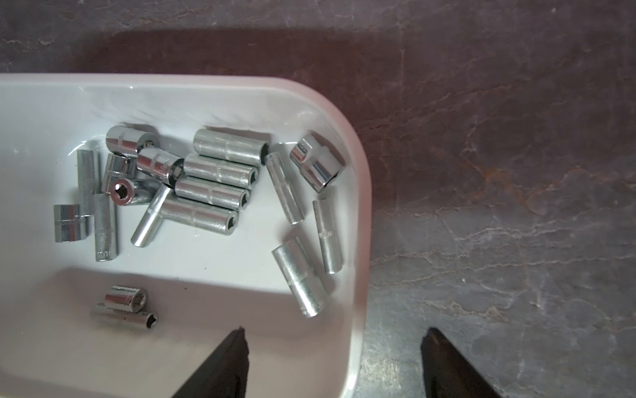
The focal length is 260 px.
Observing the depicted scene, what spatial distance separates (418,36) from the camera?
0.560 feet

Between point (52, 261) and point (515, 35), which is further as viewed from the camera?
point (52, 261)

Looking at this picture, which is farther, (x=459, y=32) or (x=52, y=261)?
(x=52, y=261)

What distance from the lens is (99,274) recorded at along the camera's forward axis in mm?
208

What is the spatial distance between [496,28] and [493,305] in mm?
167

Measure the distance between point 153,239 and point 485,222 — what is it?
0.233 meters

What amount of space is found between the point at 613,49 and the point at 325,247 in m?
0.213

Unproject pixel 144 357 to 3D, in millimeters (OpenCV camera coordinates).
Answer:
(-118, 101, 185)

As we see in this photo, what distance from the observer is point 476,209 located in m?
0.164

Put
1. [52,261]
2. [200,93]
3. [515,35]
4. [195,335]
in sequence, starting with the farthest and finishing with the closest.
[52,261], [195,335], [515,35], [200,93]

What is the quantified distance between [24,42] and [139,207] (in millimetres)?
163

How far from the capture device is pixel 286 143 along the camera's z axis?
18.4cm

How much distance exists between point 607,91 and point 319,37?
185 mm

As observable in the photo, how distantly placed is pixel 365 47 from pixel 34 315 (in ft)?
0.970

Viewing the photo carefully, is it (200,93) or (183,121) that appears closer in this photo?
(200,93)

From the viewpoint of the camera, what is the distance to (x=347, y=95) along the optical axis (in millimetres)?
178

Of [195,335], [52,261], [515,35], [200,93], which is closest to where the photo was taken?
[200,93]

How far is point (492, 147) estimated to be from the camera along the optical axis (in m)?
0.163

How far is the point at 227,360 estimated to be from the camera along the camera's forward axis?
81mm

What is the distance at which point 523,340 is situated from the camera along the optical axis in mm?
160

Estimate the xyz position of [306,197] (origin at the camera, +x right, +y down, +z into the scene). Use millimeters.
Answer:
(-7, -1, 182)

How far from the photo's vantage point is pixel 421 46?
0.170 metres

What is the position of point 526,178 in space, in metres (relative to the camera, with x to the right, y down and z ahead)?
(0.133, -0.012, 0.159)
